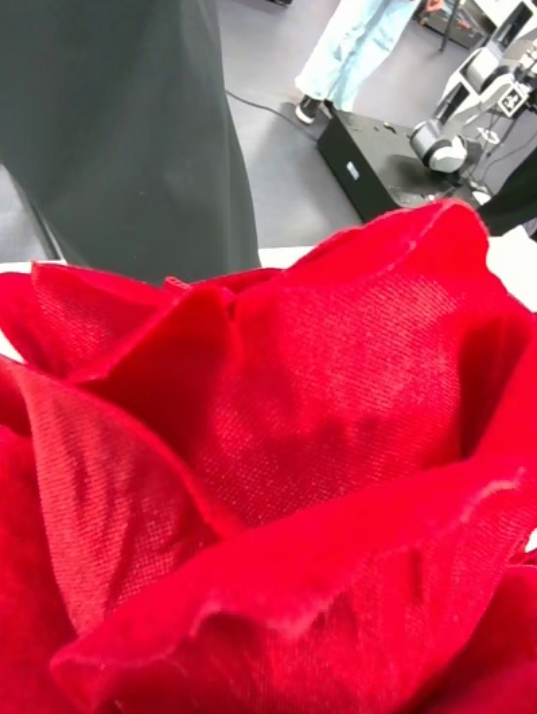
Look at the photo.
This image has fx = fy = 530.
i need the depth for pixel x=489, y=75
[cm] 208.9 centimetres
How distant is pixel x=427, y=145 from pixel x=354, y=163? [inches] 13.6 inches
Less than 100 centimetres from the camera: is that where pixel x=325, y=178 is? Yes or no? no
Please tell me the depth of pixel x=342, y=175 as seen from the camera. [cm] 235.1 centimetres
